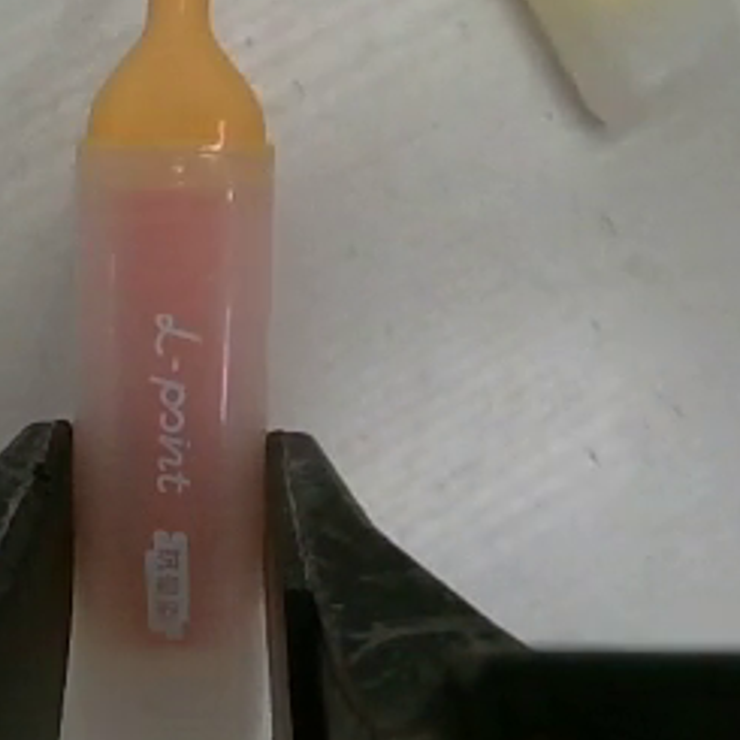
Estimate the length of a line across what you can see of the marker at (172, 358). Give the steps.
Real span ~ 2.2 cm
Edge pixels: (83, 358), (265, 360)
Apparent span = sqrt((265 - 83)**2 + (360 - 358)**2) = 182 px
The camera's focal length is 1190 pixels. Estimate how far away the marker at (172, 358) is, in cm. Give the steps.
Distance from the camera = focal length * real span / apparent span = 1190 * 2.2 / 182 = 14.4 cm
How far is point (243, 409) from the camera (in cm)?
14.2
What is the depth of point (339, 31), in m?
0.17
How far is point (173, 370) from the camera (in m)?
0.14
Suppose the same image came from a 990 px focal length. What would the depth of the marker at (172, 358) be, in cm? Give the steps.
Distance from the camera = focal length * real span / apparent span = 990 * 2.2 / 182 = 12.0 cm
